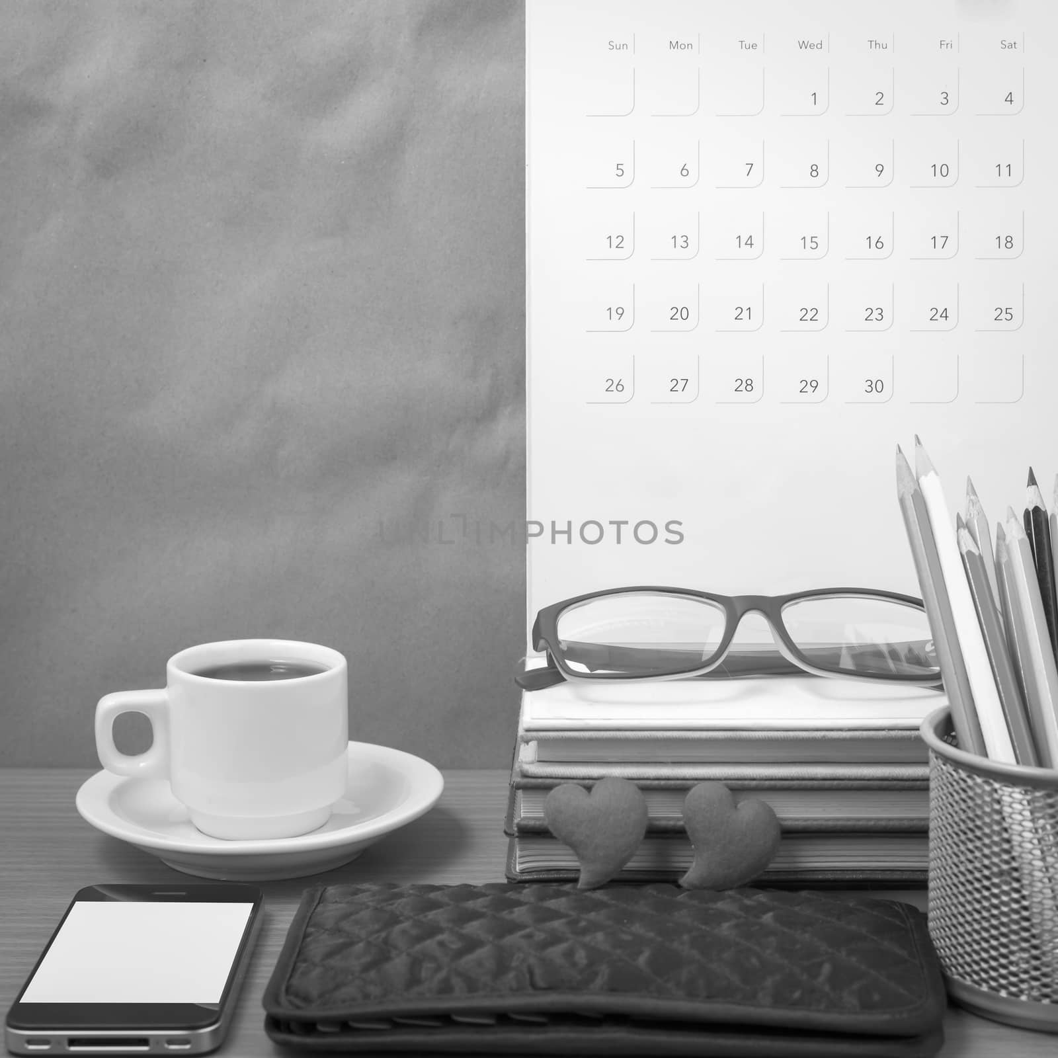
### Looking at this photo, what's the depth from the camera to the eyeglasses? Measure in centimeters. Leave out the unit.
58.1

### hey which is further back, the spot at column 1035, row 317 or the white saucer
spot at column 1035, row 317

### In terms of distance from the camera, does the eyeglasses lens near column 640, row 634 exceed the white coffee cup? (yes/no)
yes

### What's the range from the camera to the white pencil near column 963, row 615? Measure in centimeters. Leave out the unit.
46.5

